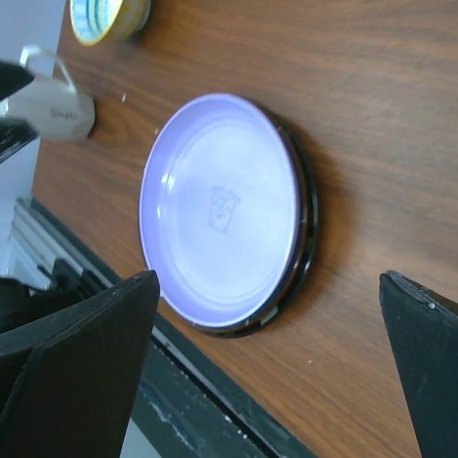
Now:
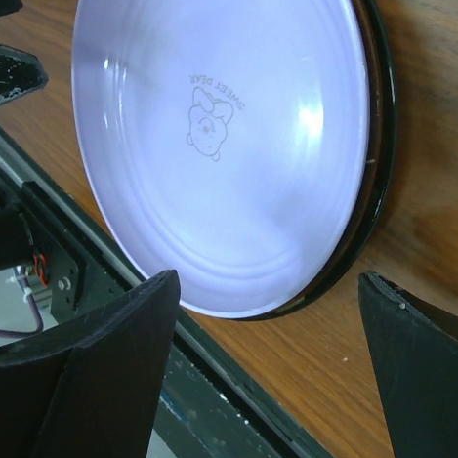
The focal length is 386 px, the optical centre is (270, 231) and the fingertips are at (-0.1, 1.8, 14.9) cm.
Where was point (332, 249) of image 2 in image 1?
[287, 267]
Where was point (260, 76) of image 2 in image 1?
[250, 185]
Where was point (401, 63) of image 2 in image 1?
[321, 175]
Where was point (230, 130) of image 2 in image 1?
[234, 215]
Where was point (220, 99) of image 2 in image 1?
[228, 198]
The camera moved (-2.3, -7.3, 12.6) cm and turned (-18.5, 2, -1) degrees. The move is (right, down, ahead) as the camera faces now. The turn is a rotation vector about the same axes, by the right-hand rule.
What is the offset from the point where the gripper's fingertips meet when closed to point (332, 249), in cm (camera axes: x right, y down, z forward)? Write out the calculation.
In image 1: (287, 267)
Lens distortion: small
Corrected for the turn = (287, 267) rotated by (18.5, -2, 1) degrees = (274, 141)
Disparity in y = 141 − 249 = -108 px
Pixels from centre = 141 − 231 = -90 px
Depth = (focal length × move down − pixels from centre × move ahead) ÷ disparity = (386 × (-7.3) − (-90) × 12.6) ÷ (-108) = (-2817.8 − (-1134)) ÷ (-108) = -1683.8 ÷ (-108) = 15.6 cm
Right of the camera = (x − centre x) × depth ÷ focal length = (332 − 270) × 15.6 ÷ 386 = 2.5 cm
Down from the camera = (y − centre y) × depth ÷ focal length = (249 − 231) × 15.6 ÷ 386 = 0.7 cm
From the fingertips = (right, down, depth) − fingertips = (2.5, 0.7, 15.6) − (-0.1, 1.8, 14.9) = (2.6, -1.1, 0.7) cm
Between the fingers? maybe
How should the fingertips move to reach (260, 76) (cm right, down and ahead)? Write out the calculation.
In image 1: (250, 185)
Lens distortion: small
Corrected for the turn = (250, 185) rotated by (18.5, -2, 1) degrees = (236, 48)
Disparity in y = 48 − 76 = -28 px
Pixels from centre = 48 − 231 = -183 px
Depth = (focal length × move down − pixels from centre × move ahead) ÷ disparity = (386 × (-7.3) − (-183) × 12.6) ÷ (-28) = (-2817.8 − (-2305.8)) ÷ (-28) = -512 ÷ (-28) = 18.3 cm
Right of the camera = (x − centre x) × depth ÷ focal length = (260 − 270) × 18.3 ÷ 386 = -0.5 cm
Down from the camera = (y − centre y) × depth ÷ focal length = (76 − 231) × 18.3 ÷ 386 = -7.3 cm
From the fingertips = (right, down, depth) − fingertips = (-0.5, -7.3, 18.3) − (-0.1, 1.8, 14.9) = (-0.4, -9.1, 3.4) cm
Between the fingers? no
